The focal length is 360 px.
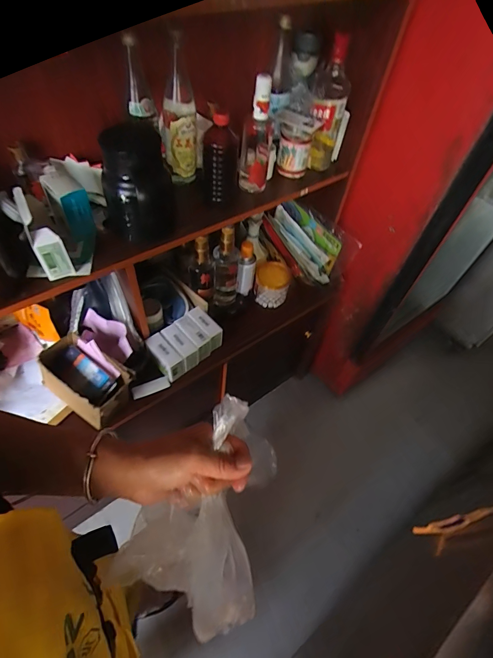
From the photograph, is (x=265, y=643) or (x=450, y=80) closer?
(x=450, y=80)

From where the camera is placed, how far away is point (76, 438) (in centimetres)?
35.6

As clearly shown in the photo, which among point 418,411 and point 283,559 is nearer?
point 283,559

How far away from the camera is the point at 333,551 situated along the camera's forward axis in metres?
1.161

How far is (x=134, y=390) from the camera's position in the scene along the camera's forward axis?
0.843 metres

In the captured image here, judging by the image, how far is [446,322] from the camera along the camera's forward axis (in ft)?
6.879

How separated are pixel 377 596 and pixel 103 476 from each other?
2.968 ft

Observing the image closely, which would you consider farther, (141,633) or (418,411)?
(418,411)

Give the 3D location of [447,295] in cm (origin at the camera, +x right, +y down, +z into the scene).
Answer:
(83.2, -13.7, 147.3)

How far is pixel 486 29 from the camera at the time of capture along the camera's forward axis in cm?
65.1

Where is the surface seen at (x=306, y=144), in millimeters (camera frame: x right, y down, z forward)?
(139, -428, 827)

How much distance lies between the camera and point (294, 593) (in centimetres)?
110.2

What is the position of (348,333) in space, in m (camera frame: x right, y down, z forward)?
(0.363, 0.017, 1.269)

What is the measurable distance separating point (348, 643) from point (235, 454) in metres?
0.826

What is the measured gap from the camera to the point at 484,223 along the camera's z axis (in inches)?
46.66

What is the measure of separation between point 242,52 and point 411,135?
421mm

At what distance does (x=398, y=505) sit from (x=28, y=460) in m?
1.199

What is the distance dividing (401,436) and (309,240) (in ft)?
4.269

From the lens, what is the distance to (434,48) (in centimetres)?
70.8

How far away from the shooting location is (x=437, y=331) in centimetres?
166.4

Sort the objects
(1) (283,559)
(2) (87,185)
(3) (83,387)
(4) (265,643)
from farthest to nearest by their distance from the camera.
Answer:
(1) (283,559) → (4) (265,643) → (3) (83,387) → (2) (87,185)

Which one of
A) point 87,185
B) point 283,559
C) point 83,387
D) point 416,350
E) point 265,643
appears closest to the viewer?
point 87,185

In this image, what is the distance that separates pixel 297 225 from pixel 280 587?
113.4 cm
